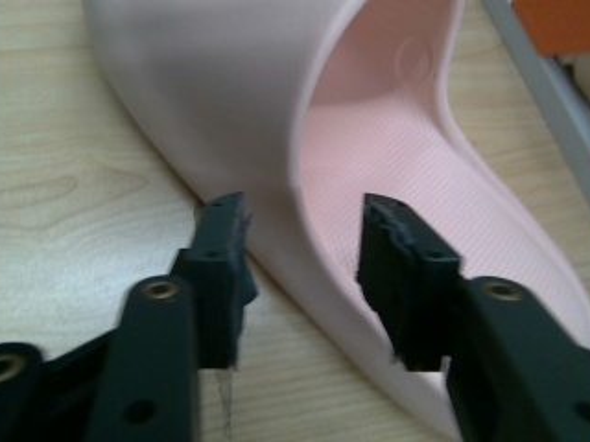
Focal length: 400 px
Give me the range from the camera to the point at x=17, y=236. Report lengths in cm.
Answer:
13.0cm
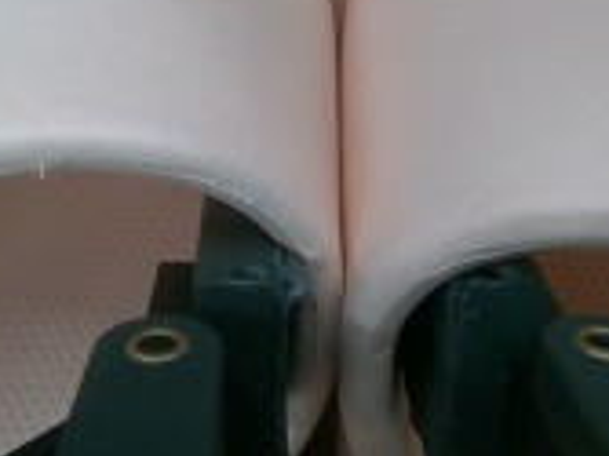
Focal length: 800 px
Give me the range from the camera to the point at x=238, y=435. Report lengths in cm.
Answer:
7.9cm
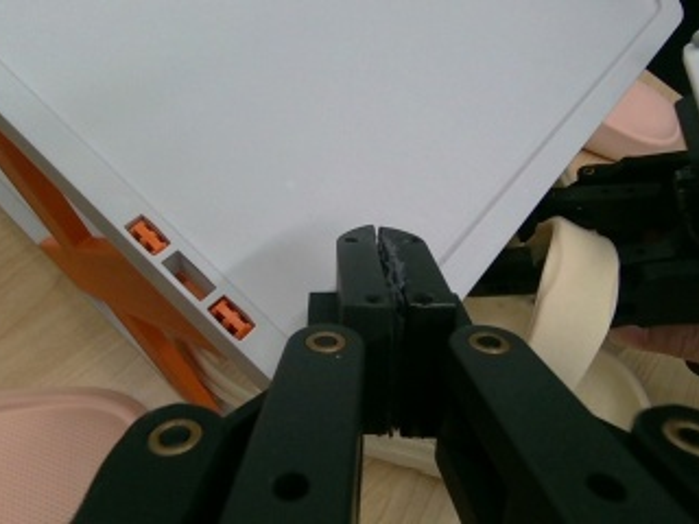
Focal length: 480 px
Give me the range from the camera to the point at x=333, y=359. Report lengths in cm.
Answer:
6.9cm
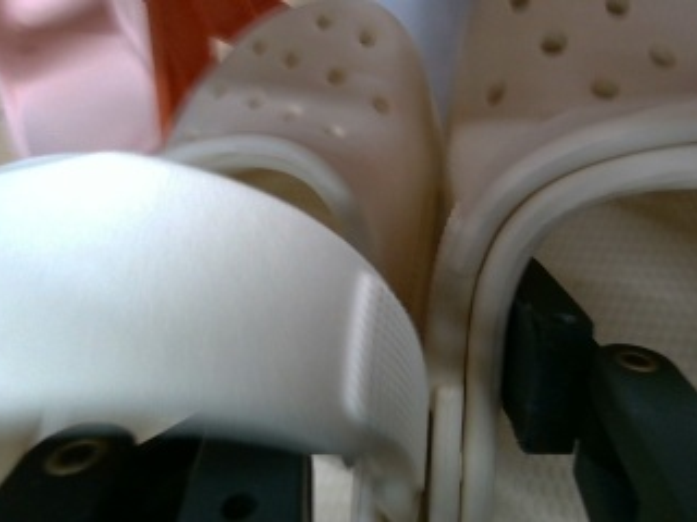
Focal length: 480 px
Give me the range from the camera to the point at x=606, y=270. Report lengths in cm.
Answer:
13.8cm
